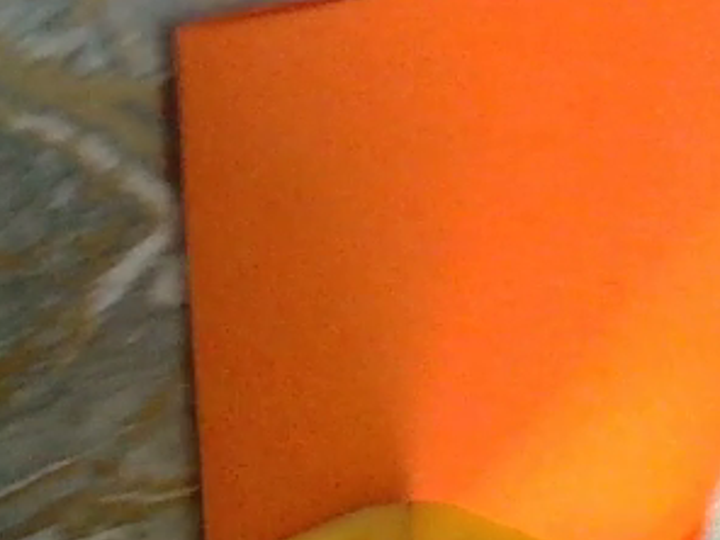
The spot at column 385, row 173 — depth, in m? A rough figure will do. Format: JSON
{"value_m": 0.07}
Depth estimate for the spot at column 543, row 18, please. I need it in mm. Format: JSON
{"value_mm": 76}
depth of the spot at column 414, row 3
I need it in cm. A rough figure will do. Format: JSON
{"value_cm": 7}
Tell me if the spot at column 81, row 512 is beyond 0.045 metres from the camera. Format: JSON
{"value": true}
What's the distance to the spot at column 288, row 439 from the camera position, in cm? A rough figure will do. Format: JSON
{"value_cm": 8}
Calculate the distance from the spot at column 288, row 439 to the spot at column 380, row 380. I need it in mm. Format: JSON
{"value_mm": 10}
